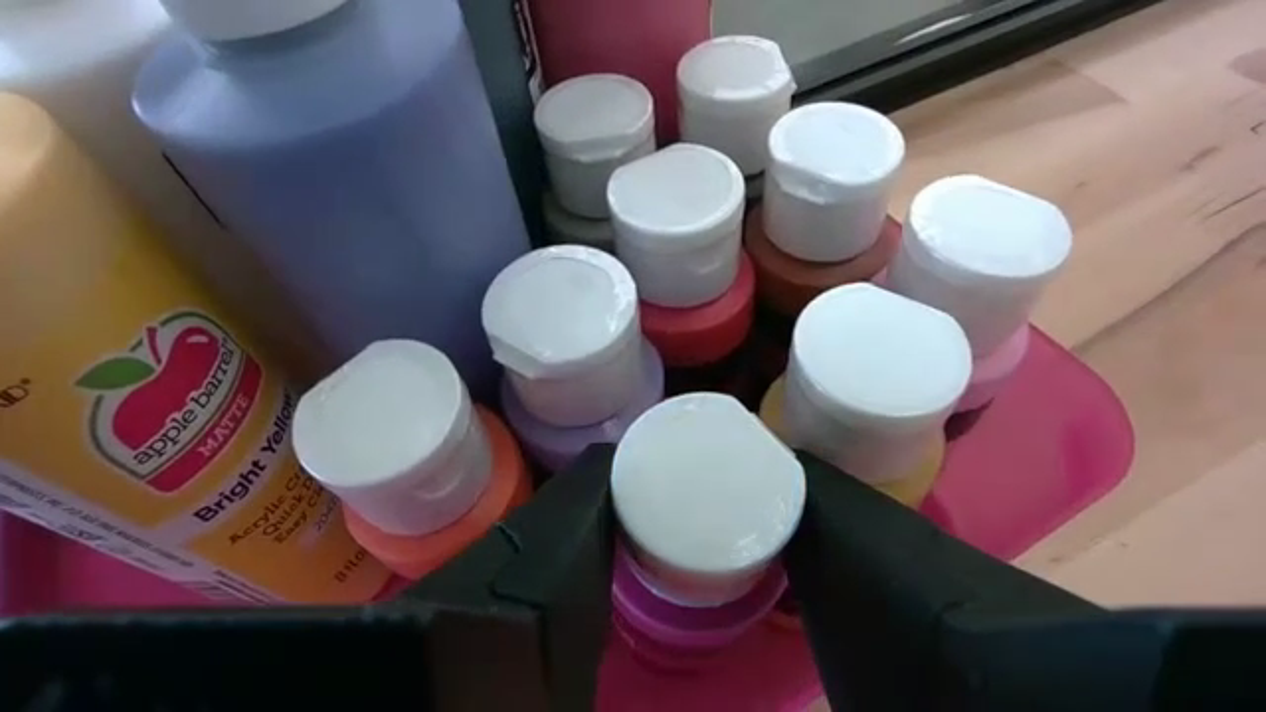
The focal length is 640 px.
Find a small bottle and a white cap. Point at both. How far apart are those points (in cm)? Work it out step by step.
Small bottle: pixel (596, 111), depth: about 14.0 cm
White cap: pixel (705, 471), depth: about 8.8 cm
Gap in the image plane: about 7.2 cm
Depth gap = 14.0 - 8.8 = 5.2 cm
Total distance = sqrt(gap in the image plane^2 + depth gap^2) = sqrt(7.2^2 + 5.2^2) = 8.9 cm
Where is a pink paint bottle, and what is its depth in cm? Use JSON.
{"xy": [626, 38], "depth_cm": 14.6}
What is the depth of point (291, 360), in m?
0.145
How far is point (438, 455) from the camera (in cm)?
9.7
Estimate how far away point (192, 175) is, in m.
0.088
